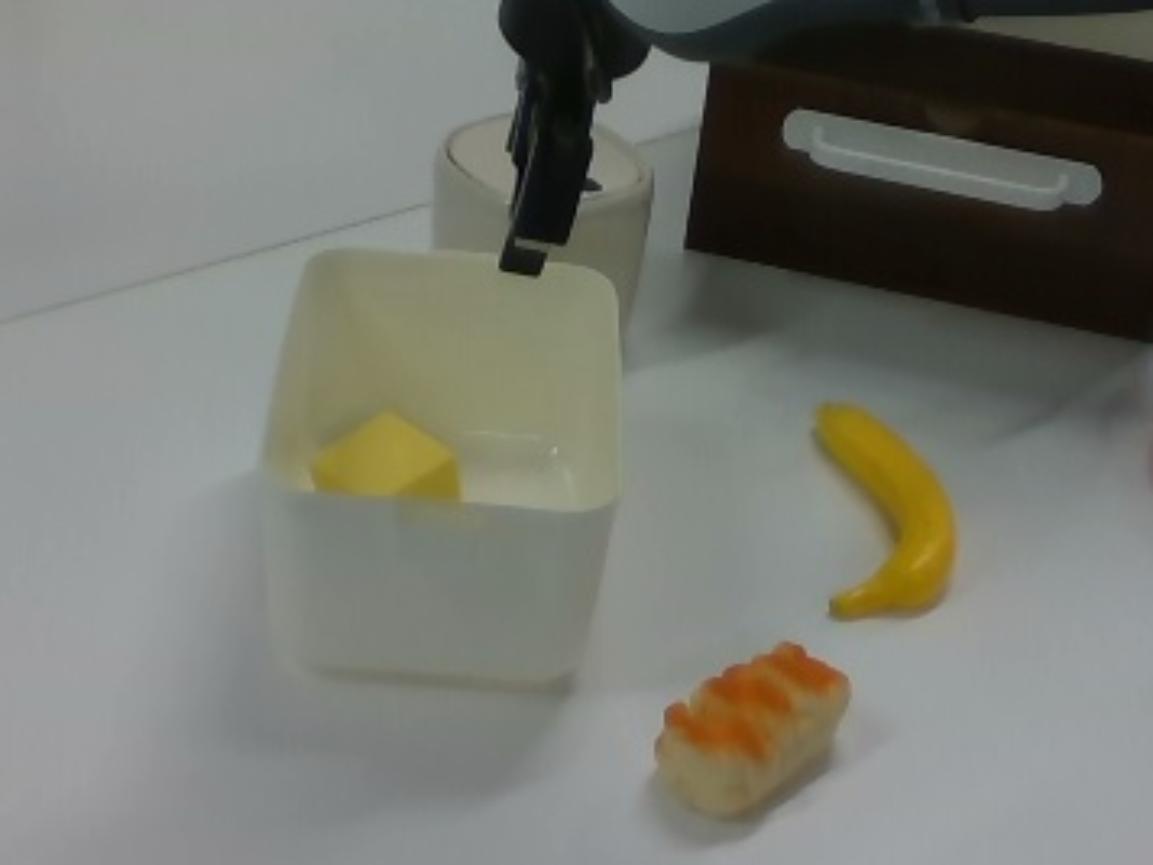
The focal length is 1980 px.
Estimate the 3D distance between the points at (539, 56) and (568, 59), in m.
0.014
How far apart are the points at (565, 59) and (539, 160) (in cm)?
4.7
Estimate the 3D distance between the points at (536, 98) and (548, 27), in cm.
5.6
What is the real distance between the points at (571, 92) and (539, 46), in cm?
2.7
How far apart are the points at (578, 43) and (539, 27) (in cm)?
1.9
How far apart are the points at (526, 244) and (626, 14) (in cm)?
23.4
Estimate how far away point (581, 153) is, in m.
0.899
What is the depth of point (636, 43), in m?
0.903
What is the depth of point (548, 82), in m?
0.914
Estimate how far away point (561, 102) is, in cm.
91.6
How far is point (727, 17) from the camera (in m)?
0.717
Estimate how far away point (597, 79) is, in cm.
90.8
